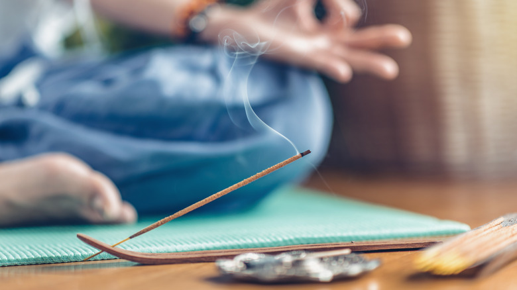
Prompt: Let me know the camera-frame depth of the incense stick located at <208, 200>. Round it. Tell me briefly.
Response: Around 0.49 m.

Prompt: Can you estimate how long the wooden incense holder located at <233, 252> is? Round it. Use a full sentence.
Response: I make the wooden incense holder located at <233, 252> about 0.23 m.

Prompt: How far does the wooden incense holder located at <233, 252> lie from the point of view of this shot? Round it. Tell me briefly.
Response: Approximately 0.50 m.

